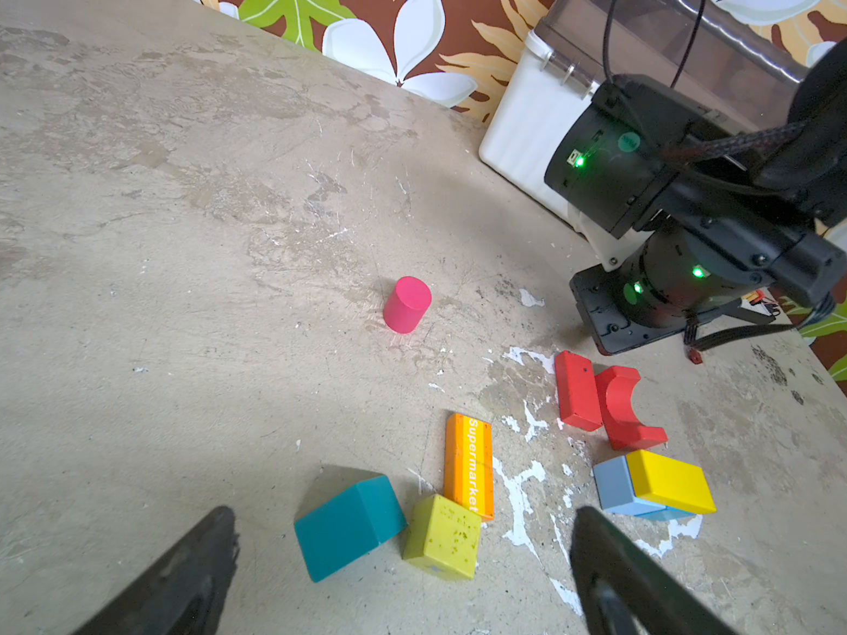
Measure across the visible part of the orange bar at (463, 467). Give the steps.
True size ≈ 3.1 cm
Endpoints: (444, 467), (492, 467)
Size in the image = 492 - 444 = 48 px
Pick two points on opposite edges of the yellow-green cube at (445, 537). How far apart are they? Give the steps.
True size ≈ 3.8 cm
Endpoints: (409, 525), (478, 549)
Size in the image = √((478 - 409)² + (549 - 525)²) = 73 px
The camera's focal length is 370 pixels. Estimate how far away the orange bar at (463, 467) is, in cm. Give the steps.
Distance = focal length × true size / size in the image = 370 × 3.1 / 48 = 23.9 cm
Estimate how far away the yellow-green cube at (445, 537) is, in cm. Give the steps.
Distance = focal length × true size / size in the image = 370 × 3.8 / 73 = 19.3 cm
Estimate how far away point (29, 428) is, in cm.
17.5
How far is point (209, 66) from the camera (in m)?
0.377
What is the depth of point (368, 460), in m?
0.226
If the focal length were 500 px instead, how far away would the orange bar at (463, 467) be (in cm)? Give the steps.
Distance = focal length × true size / size in the image = 500 × 3.1 / 48 = 32.3 cm
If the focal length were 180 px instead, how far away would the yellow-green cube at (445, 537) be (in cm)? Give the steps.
Distance = focal length × true size / size in the image = 180 × 3.8 / 73 = 9.4 cm
